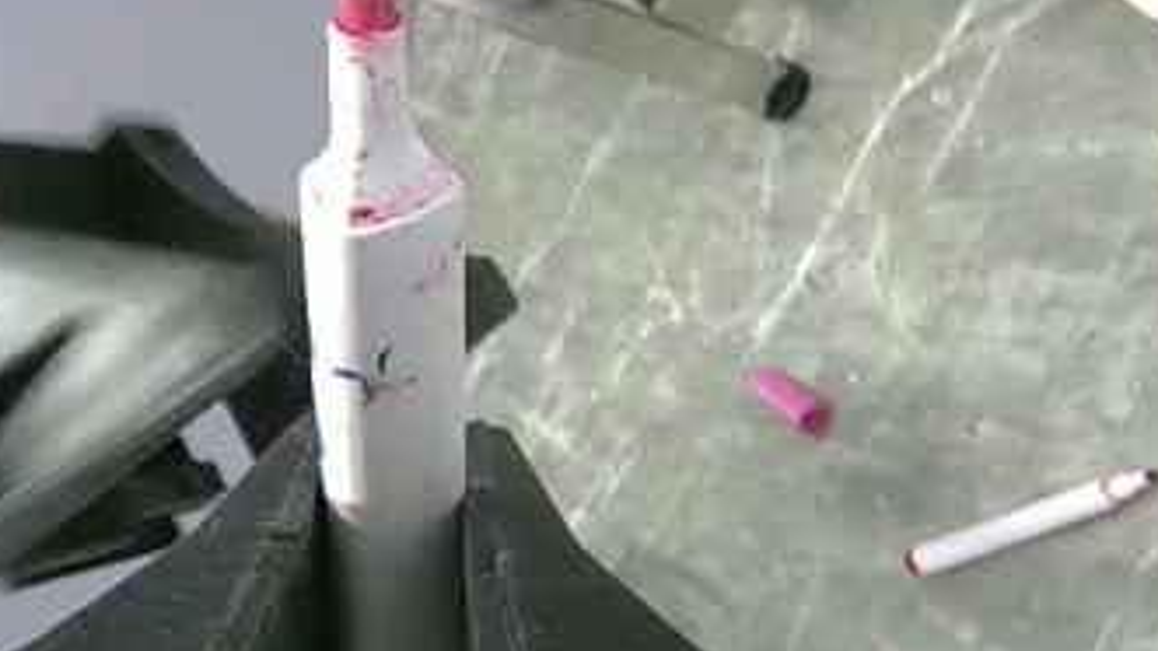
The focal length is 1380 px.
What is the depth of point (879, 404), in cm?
46.3
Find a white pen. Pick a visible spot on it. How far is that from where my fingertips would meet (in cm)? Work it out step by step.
Where the fingertips would meet: pixel (399, 460), depth ≈ 14.9 cm
White pen: pixel (379, 201), depth ≈ 10.6 cm
Ahead = object depth − fingertip depth = 10.6 − 14.9 = -4.3 cm
Right of the fingertips ≈ 0.0 cm
Down from the fingertips ≈ -2.5 cm
Straight-line distance = √(ahead² + right² + down²) = √((-4.3)² + 0.0² + (-2.5)²) = 5.0 cm
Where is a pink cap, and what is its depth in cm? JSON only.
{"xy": [799, 404], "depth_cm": 48.4}
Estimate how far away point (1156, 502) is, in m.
0.381
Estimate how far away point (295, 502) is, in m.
0.117
